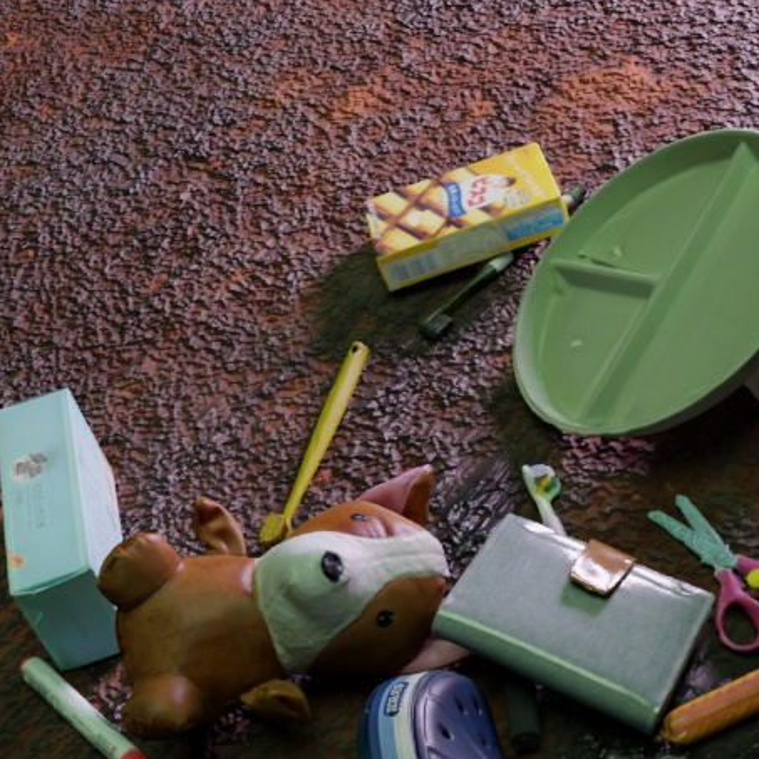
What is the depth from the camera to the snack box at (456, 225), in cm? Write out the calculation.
Edges: (373, 247), (558, 183)
Actual span parallel to the image plane ≈ 14.2 cm
Span in pixels = √((558 − 373)² + (247 − 183)²) = 196 px
Focal length ≈ 1540 px
Depth = focal length × actual span / span in pixels = 1540 × 14.2 / 196 = 111.6 cm
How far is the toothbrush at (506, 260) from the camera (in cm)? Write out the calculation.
Edges: (423, 337), (583, 185)
Actual span parallel to the image plane ≈ 15.9 cm
Span in pixels = √((583 − 423)² + (337 − 185)²) = 221 px
Depth = focal length × actual span / span in pixels = 1540 × 15.9 / 221 = 110.8 cm
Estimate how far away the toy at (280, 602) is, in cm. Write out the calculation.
Edges: (116, 633), (452, 573)
Actual span parallel to the image plane ≈ 18.9 cm
Span in pixels = √((452 − 116)² + (633 − 573)²) = 341 px
Depth = focal length × actual span / span in pixels = 1540 × 18.9 / 341 = 85.4 cm
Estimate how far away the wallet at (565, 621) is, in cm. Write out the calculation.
Edges: (467, 565), (686, 667)
Actual span parallel to the image plane ≈ 13.1 cm
Span in pixels = √((686 − 467)² + (667 − 565)²) = 242 px
Depth = focal length × actual span / span in pixels = 1540 × 13.1 / 242 = 83.4 cm
